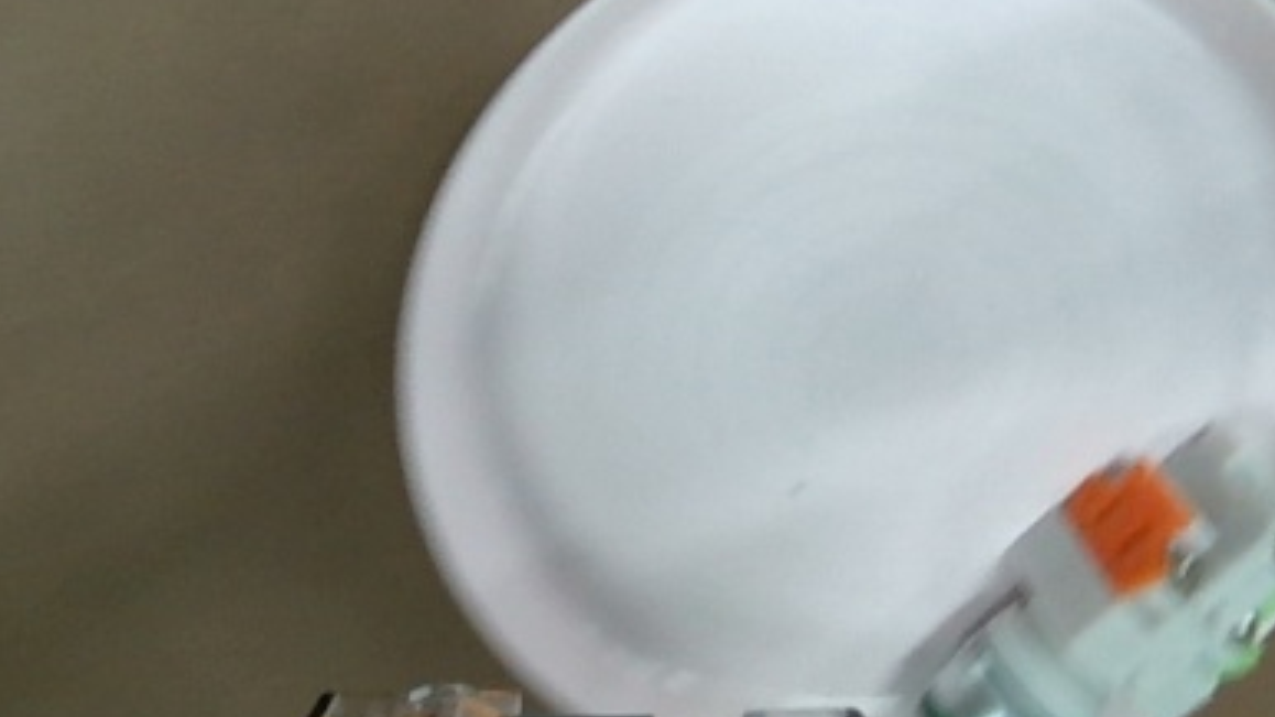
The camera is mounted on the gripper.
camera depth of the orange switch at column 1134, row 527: 244 millimetres
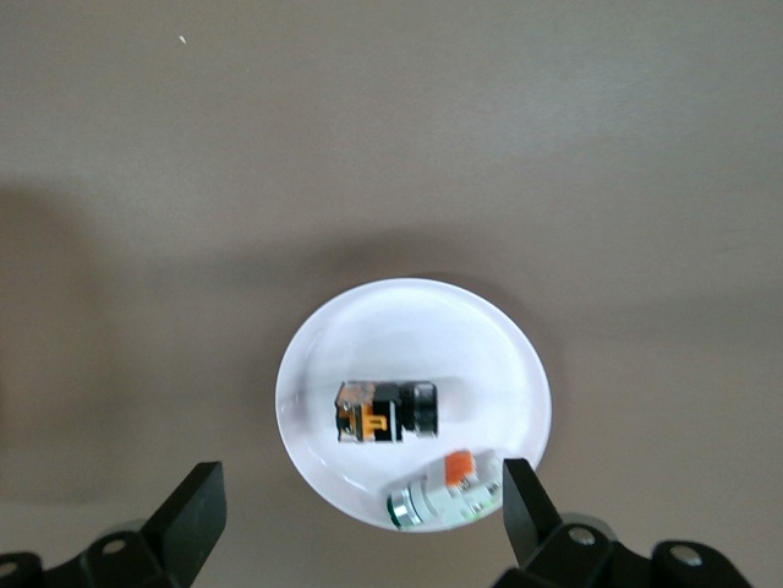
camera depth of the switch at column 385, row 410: 300 millimetres
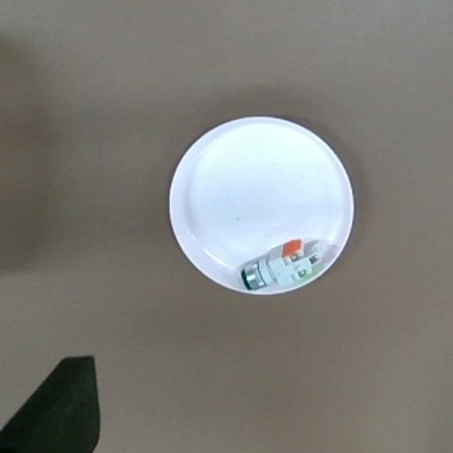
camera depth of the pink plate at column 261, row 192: 630 millimetres
